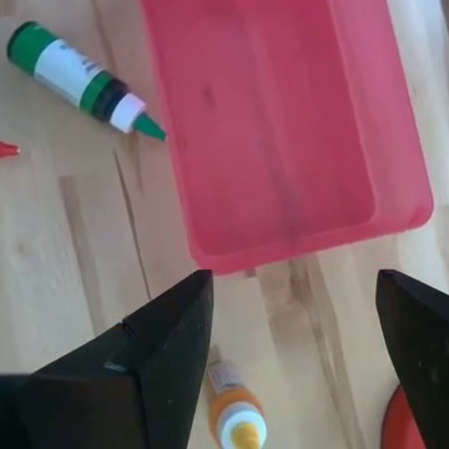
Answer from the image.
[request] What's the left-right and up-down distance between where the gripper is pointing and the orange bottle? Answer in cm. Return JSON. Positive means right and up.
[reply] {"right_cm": -2.6, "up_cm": -13.1}
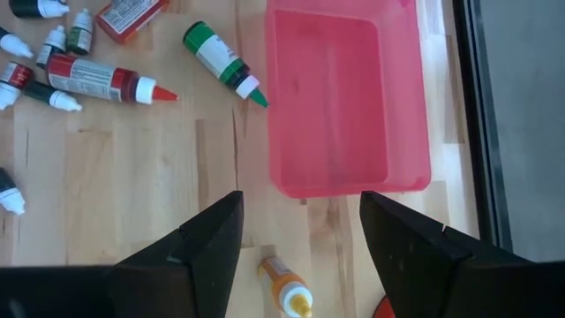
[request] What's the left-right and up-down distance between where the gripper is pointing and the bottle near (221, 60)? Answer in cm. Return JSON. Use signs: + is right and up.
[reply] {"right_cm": -7.8, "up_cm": 4.7}
